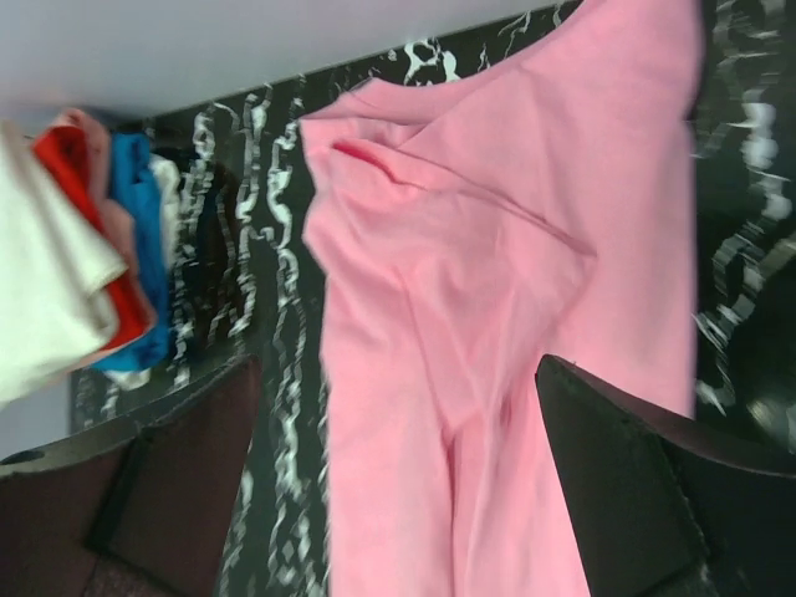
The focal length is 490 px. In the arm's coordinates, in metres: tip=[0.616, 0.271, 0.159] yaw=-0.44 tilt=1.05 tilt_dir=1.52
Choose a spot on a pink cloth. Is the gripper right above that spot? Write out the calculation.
Pink cloth: at (499, 220)
Where the gripper would land: (544, 351)
Gap right in the picture: about -0.020 m
Gap up in the picture: about 0.073 m
Picture right, in the arm's axes = (cos(yaw), sin(yaw)) = (cos(-0.44), sin(-0.44)) = (0.905, -0.426)
Picture up, in the arm's axes = (-sin(yaw), cos(yaw)) = (0.426, 0.905)
Move = gap right * picture right + gap up * picture up = -0.020 * (0.905, -0.426) + 0.073 * (0.426, 0.905) = (0.013, 0.075) m
New position = tip + move = (0.616, 0.271) + (0.013, 0.075) = (0.629, 0.346) m
Distance to move = sqrt(0.013^2 + 0.075^2) = 0.076 m
Lined up (within 0.02 m)? 0.076 >= 0.02, so no
